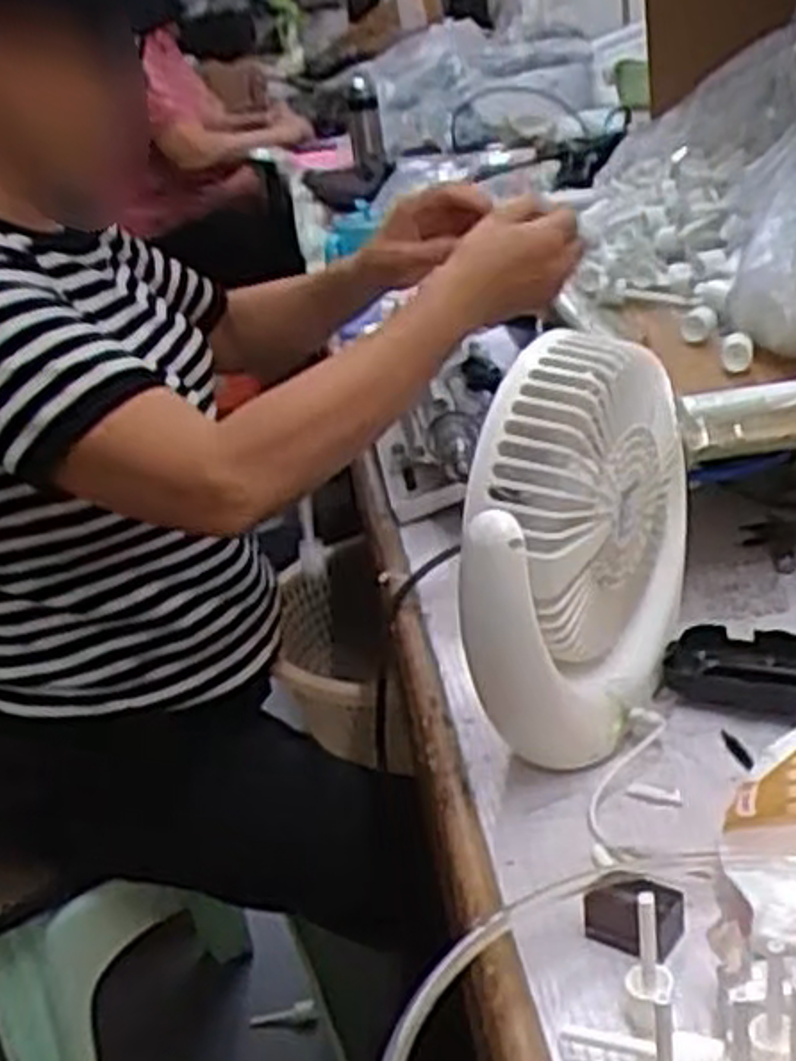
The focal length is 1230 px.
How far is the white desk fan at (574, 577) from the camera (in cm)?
64.3
